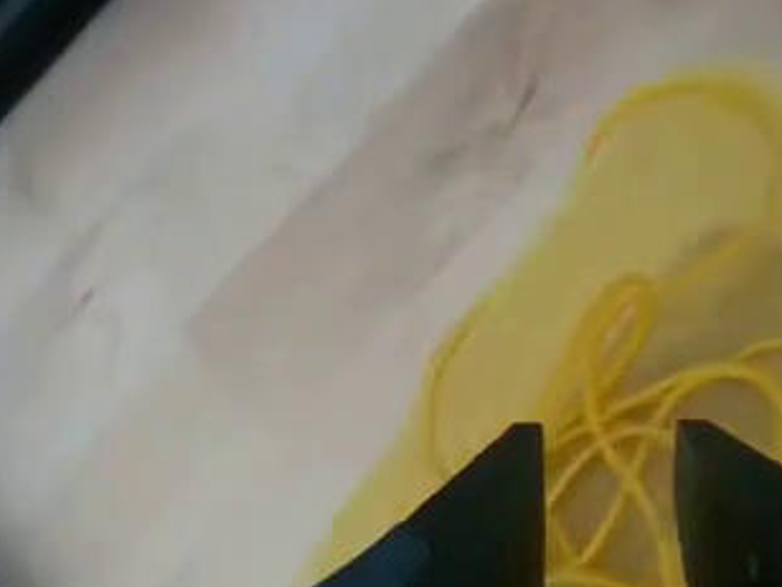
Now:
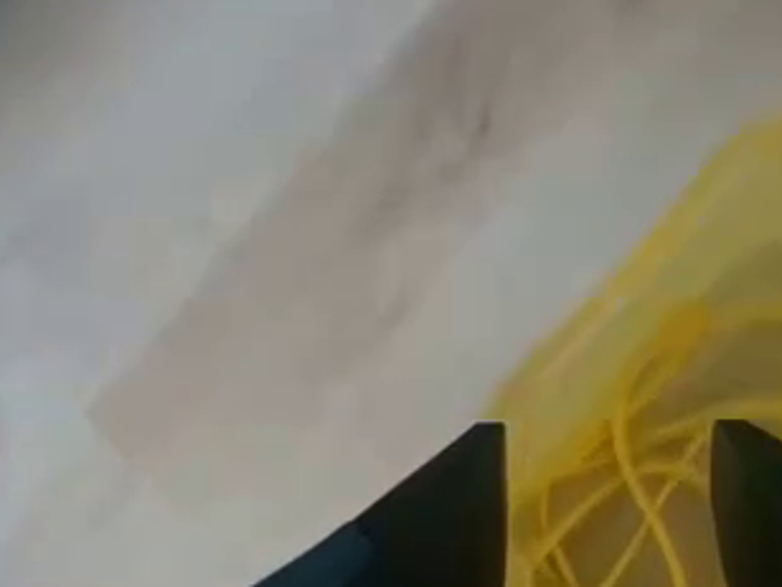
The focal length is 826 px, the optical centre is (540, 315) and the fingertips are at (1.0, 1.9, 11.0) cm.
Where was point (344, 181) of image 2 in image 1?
[408, 137]
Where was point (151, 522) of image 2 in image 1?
[225, 421]
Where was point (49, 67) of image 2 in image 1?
[179, 38]
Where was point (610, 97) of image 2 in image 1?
[644, 67]
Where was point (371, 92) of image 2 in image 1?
[438, 62]
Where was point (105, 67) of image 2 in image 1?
[224, 37]
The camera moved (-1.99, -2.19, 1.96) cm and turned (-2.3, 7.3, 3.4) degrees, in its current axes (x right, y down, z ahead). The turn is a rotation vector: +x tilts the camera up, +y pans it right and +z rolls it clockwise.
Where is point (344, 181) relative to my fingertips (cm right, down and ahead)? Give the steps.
In image 1: (408, 137)
Lens distortion: small
Corrected for the turn = (408, 137) rotated by (2.3, -7.3, -3.4) degrees = (284, 108)
Shift in y = 108 − 181 = -73 px
Pixels from centre = 108 − 315 = -207 px
Depth = (focal length × move down − pixels from centre × move ahead) / shift = (826 × (-2.19) − (-207) × 1.96) / (-73) = (-1808.94 − (-405.72)) / (-73) = -1403.22 / (-73) = 19.2 cm
Right of the camera = (x − centre x) × depth / focal length = (344 − 540) × 19.2 / 826 = -4.6 cm
Down from the camera = (y − centre y) × depth / focal length = (181 − 315) × 19.2 / 826 = -3.1 cm
From the fingertips = (right, down, depth) − fingertips = (-4.6, -3.1, 19.2) − (1.0, 1.9, 11.0) = (-5.6, -5.0, 8.2) cm
Is that point where the fingertips would close? no
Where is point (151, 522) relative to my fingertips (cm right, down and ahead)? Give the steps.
In image 1: (225, 421)
Lens distortion: small
Corrected for the turn = (225, 421) rotated by (2.3, -7.3, -3.4) degrees = (106, 415)
Shift in y = 415 − 522 = -107 px
Pixels from centre = 415 − 315 = 100 px
Depth = (focal length × move down − pixels from centre × move ahead) / shift = (826 × (-2.19) − 100 × 1.96) / (-107) = (-1808.94 − 196) / (-107) = -2004.94 / (-107) = 18.7 cm
Right of the camera = (x − centre x) × depth / focal length = (151 − 540) × 18.7 / 826 = -8.8 cm
Down from the camera = (y − centre y) × depth / focal length = (522 − 315) × 18.7 / 826 = 4.7 cm
From the fingertips = (right, down, depth) − fingertips = (-8.8, 4.7, 18.7) − (1.0, 1.9, 11.0) = (-9.8, 2.8, 7.7) cm
Is that point where the fingertips would close? no
